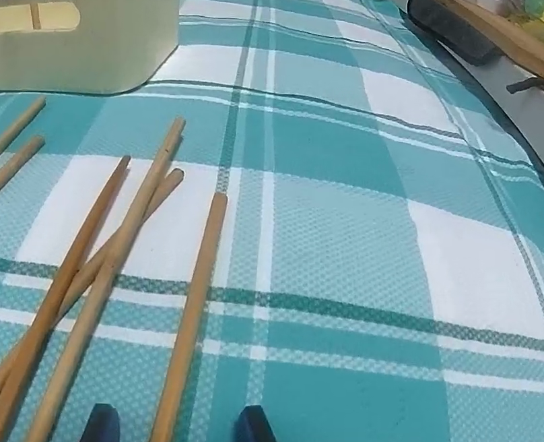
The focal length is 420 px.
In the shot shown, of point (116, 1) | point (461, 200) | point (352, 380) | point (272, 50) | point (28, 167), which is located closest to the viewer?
point (352, 380)

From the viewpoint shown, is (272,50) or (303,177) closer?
(303,177)

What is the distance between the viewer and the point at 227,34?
0.357m

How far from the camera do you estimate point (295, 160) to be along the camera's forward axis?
222 millimetres

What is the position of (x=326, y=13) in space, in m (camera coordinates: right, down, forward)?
(0.083, -0.273, 0.493)

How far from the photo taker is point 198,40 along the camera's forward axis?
1.105 feet

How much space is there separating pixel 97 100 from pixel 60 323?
0.165 meters

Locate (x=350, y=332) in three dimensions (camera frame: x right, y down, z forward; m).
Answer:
(0.030, 0.040, 0.149)

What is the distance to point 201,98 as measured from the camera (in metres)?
0.256

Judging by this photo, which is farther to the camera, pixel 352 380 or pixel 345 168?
pixel 345 168

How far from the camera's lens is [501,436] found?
0.420 feet

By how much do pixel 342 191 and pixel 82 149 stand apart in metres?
0.135

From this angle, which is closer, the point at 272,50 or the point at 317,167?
the point at 317,167

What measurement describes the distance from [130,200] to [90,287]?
0.164ft

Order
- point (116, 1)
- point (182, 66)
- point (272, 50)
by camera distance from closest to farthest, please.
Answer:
point (116, 1)
point (182, 66)
point (272, 50)

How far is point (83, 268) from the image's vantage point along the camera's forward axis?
14.3 centimetres

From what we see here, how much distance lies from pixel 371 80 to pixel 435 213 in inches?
6.48

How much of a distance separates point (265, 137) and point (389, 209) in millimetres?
79

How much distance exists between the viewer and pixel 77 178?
0.183 metres

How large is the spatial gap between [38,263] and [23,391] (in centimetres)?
5.6

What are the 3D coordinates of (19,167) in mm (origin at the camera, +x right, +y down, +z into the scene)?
(-125, -33, 182)

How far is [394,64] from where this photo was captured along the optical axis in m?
0.384

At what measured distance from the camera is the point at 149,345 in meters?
0.128
